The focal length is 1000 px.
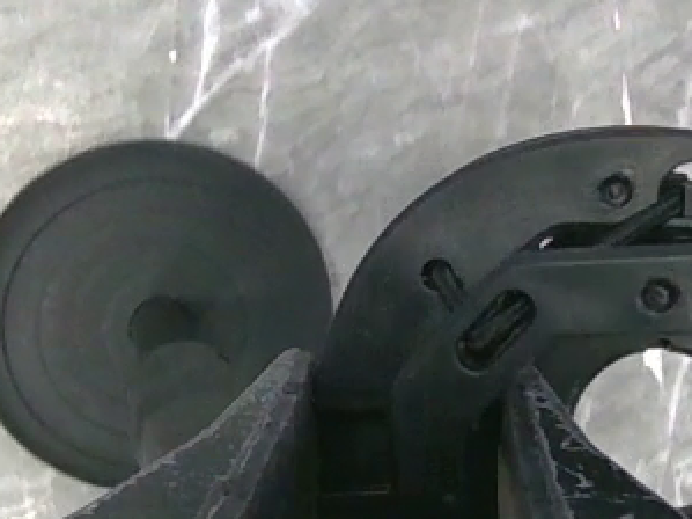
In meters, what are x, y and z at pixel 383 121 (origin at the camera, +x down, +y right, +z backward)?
(-0.046, 0.014, -0.338)

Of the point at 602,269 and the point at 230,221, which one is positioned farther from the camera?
the point at 230,221

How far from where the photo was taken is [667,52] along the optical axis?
358mm

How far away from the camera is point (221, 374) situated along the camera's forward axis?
1.070 ft

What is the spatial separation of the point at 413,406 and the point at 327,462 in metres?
0.01

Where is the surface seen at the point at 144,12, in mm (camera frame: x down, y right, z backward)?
(-77, -61, -319)

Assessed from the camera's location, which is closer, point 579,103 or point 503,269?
point 503,269

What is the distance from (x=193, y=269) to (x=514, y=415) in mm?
217

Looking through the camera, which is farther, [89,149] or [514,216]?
[89,149]

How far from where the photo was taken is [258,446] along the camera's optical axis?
107 millimetres

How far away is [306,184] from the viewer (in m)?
0.33

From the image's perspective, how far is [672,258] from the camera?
0.12 m

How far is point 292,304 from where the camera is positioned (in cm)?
33.0

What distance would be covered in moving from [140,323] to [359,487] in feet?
0.65

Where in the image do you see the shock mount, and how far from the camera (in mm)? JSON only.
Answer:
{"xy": [649, 311], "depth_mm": 122}

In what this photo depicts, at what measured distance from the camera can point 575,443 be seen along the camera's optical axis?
0.11m

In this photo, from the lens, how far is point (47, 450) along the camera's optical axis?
319 millimetres
